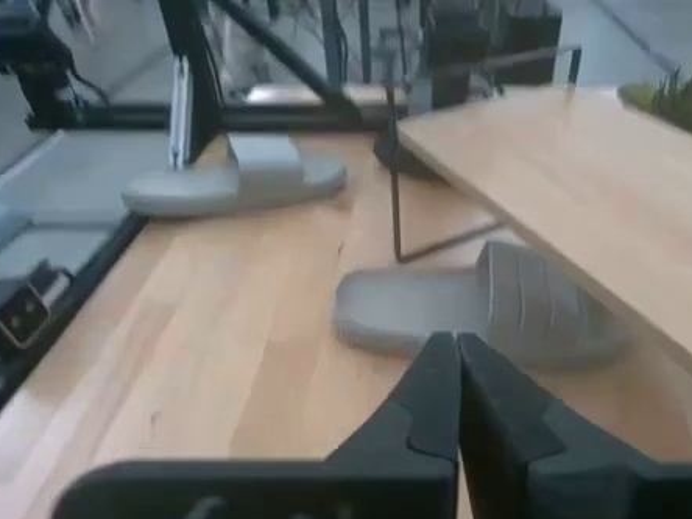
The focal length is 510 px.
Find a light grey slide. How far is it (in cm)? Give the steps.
Position in the image: (268, 176)
Opposite edges: (128, 186), (344, 163)
Apparent size = √((344 - 128)² + (186 - 163)²) = 217 px
Physical size ≈ 24.6 cm
Depth = focal length × physical size / apparent size = 510 × 24.6 / 217 = 57.8 cm
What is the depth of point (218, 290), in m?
0.492
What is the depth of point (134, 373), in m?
0.416
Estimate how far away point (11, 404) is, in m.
0.395
